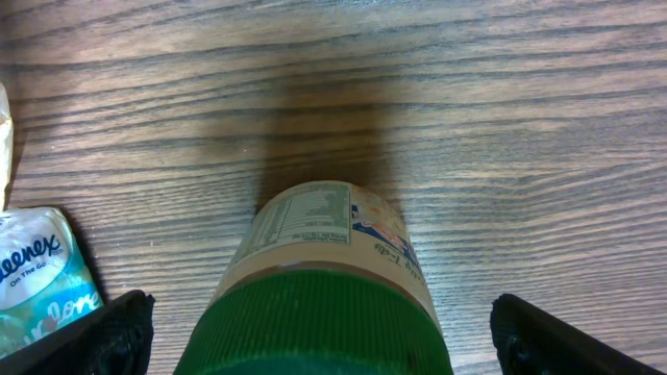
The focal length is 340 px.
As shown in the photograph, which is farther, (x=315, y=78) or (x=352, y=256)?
(x=315, y=78)

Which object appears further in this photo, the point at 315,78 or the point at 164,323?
the point at 164,323

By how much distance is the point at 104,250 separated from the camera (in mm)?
150

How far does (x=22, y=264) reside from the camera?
12.0cm

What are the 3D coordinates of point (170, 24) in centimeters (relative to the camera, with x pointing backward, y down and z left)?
(-11.5, -5.6, 5.5)

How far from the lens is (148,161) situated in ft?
0.439

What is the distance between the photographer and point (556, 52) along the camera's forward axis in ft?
0.375

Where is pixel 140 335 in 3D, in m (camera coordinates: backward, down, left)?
(-0.088, 0.039, 0.050)

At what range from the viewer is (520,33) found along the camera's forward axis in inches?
4.43

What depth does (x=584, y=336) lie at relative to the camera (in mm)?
70

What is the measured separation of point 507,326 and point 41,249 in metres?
0.162

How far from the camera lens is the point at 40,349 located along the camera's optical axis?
0.200ft

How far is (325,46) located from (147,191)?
9.2 cm

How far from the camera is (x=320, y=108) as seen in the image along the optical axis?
12.4 centimetres

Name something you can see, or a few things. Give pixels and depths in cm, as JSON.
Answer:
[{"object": "small tissue pack", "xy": [38, 276], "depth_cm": 12.5}, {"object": "jar", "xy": [328, 281], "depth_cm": 7.3}]

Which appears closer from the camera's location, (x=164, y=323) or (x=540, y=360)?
(x=540, y=360)

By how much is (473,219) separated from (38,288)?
6.70 inches
